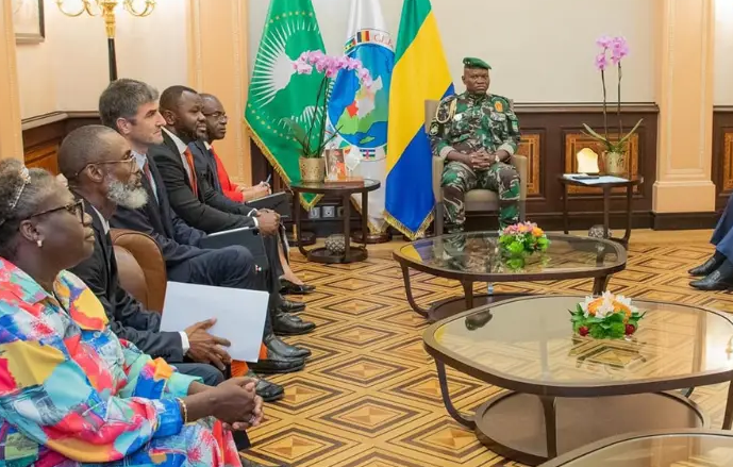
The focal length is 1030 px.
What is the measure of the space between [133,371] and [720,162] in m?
6.33

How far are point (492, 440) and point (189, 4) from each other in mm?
4758

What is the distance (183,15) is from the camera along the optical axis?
7.56m

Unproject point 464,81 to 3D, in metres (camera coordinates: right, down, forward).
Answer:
(0.67, -1.03, 6.96)

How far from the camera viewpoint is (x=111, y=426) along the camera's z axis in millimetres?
2252

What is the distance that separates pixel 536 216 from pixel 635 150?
3.05 ft

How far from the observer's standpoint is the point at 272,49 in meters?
7.37

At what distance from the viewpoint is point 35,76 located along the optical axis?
6.92m

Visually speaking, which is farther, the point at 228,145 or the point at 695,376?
the point at 228,145

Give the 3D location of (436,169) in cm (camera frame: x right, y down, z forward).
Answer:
(47, -43, 686)

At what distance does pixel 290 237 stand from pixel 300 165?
37.2 inches

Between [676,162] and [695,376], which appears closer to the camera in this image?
[695,376]

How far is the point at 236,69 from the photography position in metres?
7.48

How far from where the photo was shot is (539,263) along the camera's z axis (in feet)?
15.7

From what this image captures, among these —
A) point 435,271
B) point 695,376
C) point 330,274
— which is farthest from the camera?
point 330,274

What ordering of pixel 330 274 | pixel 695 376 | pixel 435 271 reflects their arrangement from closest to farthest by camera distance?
pixel 695 376 → pixel 435 271 → pixel 330 274

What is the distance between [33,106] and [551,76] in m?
3.63

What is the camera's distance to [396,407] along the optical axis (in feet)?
13.7

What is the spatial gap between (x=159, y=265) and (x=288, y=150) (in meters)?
3.52

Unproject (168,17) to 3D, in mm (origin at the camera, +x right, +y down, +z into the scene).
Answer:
(-1370, -1524, 7560)

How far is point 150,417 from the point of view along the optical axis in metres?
2.34

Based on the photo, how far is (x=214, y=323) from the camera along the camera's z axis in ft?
10.5

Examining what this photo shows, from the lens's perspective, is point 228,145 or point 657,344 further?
point 228,145
